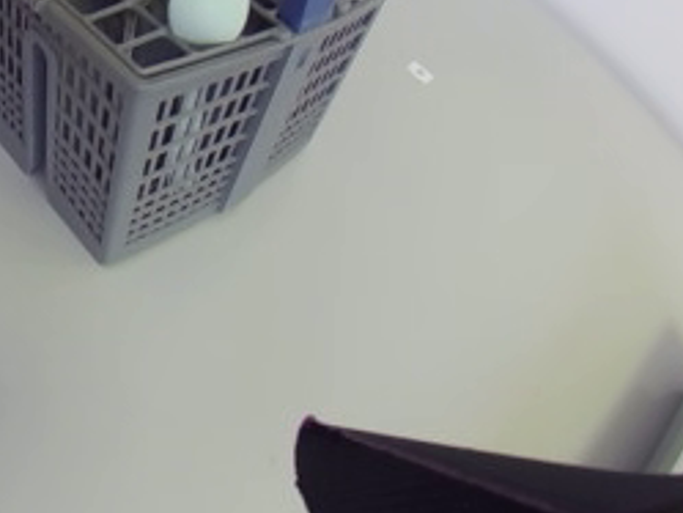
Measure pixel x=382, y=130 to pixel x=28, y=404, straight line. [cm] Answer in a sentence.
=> In the real scene, pixel x=382, y=130 and pixel x=28, y=404 are separated by 26.0 cm, point to point.
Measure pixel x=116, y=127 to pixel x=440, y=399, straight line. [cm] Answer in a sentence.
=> In the real scene, pixel x=116, y=127 and pixel x=440, y=399 are separated by 19.8 cm, point to point.
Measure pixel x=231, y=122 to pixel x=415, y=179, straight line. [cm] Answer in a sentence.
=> In the real scene, pixel x=231, y=122 and pixel x=415, y=179 are separated by 16.3 cm, point to point.
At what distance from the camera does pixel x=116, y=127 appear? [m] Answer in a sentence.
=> Looking through the camera, pixel x=116, y=127 is about 0.196 m away.
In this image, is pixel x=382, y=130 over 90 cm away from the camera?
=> nope
